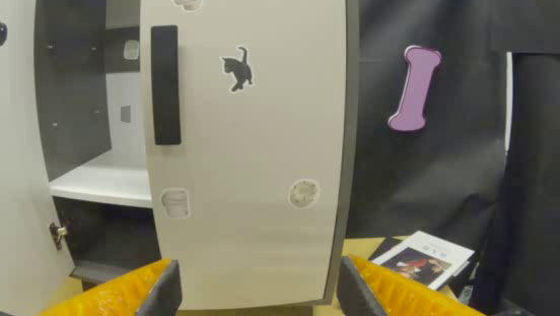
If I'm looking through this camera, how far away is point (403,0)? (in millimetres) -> 822 millimeters or so.
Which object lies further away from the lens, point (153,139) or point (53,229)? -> Point (53,229), by depth.
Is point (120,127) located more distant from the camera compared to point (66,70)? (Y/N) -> Y.
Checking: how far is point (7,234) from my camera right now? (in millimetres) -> Approximately 344 millimeters.
